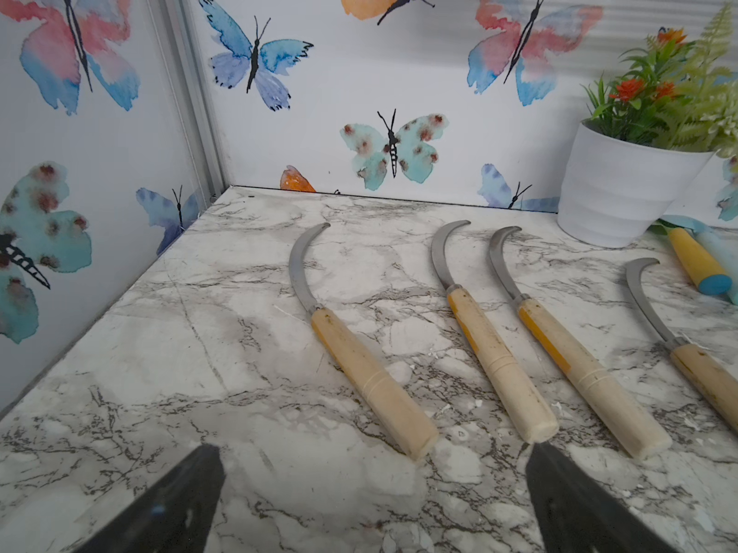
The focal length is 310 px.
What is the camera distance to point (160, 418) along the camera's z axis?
19.9 cm

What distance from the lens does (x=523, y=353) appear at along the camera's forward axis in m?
0.25

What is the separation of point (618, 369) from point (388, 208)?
29.6 cm

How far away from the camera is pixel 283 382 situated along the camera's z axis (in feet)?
0.72

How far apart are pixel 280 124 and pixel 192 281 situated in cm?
25.8

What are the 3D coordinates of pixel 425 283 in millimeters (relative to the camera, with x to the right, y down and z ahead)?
(56, 7, 309)

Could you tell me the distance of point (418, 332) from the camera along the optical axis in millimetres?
259

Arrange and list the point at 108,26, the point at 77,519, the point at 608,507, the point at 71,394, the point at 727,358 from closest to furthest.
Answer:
1. the point at 608,507
2. the point at 77,519
3. the point at 71,394
4. the point at 727,358
5. the point at 108,26

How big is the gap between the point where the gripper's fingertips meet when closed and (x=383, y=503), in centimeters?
9.8

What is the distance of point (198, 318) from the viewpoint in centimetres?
26.3

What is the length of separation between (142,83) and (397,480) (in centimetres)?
46.9

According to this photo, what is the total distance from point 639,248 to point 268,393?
0.44 metres

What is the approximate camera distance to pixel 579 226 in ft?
1.21

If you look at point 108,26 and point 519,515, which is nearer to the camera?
point 519,515

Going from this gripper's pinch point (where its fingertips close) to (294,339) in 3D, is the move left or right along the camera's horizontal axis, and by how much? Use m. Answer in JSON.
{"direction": "left", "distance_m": 0.060}

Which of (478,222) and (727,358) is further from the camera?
(478,222)

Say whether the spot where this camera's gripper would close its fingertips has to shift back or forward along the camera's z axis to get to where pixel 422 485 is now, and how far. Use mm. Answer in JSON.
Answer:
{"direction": "forward", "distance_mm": 81}

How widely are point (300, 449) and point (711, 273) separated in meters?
0.41

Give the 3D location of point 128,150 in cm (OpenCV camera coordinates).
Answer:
(-27.4, -13.5, 35.7)

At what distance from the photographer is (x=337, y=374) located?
0.738 feet

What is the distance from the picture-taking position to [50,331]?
0.28m

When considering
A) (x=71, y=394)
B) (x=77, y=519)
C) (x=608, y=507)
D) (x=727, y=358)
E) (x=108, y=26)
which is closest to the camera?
(x=608, y=507)

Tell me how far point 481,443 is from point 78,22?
1.570 feet

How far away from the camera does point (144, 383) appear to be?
217 mm

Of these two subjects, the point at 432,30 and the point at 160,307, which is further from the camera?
the point at 432,30

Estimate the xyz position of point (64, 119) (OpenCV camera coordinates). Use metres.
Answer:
(-0.282, -0.136, 0.290)

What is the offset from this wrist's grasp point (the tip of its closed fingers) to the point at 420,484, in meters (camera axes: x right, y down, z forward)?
(0.029, 0.059, 0.081)
